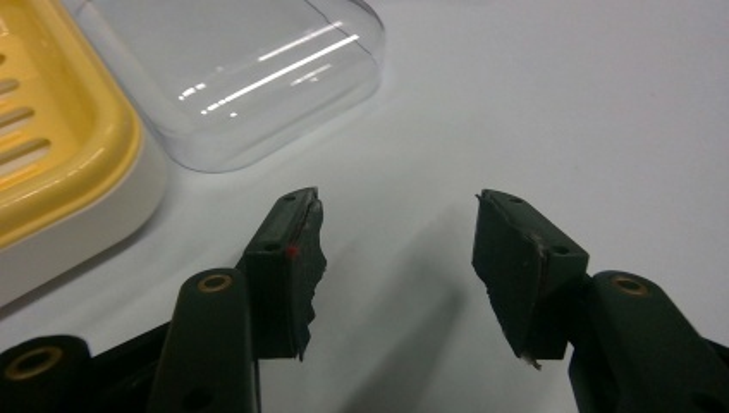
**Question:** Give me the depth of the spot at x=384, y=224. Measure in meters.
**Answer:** 0.125 m

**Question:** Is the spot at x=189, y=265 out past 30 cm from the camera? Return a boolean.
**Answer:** False

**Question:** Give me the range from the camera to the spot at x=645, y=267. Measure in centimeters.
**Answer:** 12.3 cm

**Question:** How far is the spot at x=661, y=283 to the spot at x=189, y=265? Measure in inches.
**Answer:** 6.0 in

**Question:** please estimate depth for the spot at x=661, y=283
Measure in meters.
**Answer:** 0.121 m

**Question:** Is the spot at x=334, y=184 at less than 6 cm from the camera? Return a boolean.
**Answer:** False

